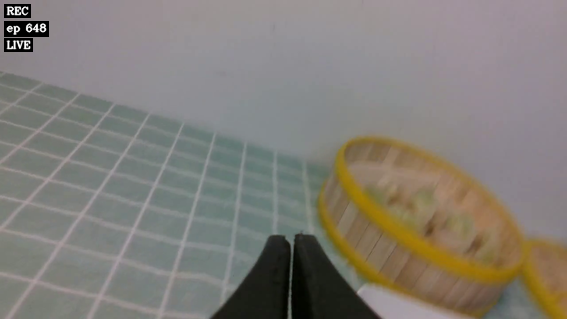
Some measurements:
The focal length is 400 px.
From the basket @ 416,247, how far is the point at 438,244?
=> 9.8 cm
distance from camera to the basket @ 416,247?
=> 41.4 cm
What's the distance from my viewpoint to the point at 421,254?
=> 41.4 cm
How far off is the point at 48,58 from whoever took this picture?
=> 53.1 cm
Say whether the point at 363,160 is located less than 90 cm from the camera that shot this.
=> Yes
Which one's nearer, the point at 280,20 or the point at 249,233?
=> The point at 249,233
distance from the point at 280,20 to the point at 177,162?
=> 22.8 cm
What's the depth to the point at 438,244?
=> 49.5 cm
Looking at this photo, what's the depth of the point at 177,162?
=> 49.6 cm
